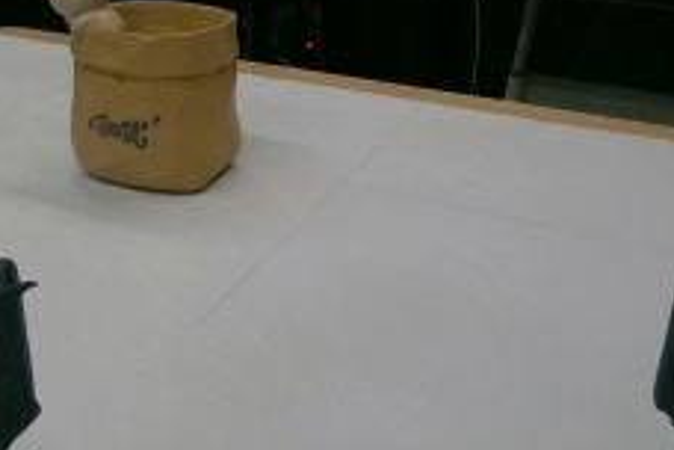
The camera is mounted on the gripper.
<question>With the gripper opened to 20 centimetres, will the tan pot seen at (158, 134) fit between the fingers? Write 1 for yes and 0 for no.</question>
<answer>1</answer>
